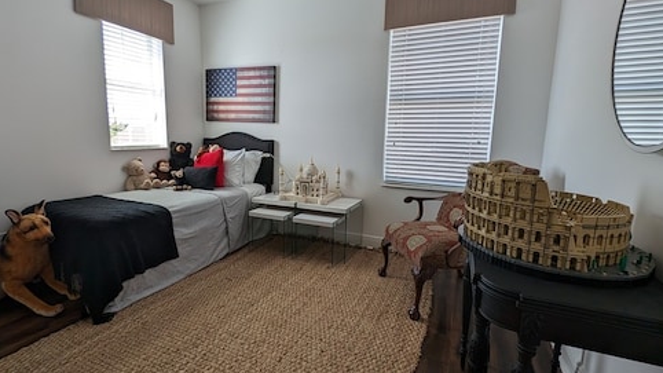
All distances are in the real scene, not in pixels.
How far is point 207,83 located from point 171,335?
3170mm

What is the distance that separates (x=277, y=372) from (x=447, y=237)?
54.0 inches

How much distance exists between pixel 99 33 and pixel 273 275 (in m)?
2.79

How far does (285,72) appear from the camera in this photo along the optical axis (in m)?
3.64

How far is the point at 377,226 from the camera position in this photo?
353cm

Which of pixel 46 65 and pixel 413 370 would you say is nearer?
pixel 413 370

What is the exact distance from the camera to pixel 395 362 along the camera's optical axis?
5.86 feet

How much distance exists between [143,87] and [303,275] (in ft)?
8.79

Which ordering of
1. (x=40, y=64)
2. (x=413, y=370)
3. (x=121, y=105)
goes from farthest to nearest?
(x=121, y=105) > (x=40, y=64) > (x=413, y=370)

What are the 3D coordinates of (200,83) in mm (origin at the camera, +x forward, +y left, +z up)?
(4033, 1724, 1345)

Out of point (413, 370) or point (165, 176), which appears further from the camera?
point (165, 176)

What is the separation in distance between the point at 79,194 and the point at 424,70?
346 centimetres

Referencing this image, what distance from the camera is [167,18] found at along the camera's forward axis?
3485 millimetres

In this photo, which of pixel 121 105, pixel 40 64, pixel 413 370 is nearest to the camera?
pixel 413 370

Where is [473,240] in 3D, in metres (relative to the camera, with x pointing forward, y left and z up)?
(1.23, -0.51, -0.19)

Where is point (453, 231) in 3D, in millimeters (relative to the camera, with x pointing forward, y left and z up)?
(2445, -876, -329)

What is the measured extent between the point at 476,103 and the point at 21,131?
12.7 ft

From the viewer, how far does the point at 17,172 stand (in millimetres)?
2369

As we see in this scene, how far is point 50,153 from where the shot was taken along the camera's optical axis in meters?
2.57

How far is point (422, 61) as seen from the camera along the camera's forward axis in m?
3.15

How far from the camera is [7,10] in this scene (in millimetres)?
2221

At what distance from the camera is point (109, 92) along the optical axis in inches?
119

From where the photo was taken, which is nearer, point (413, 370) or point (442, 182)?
point (413, 370)
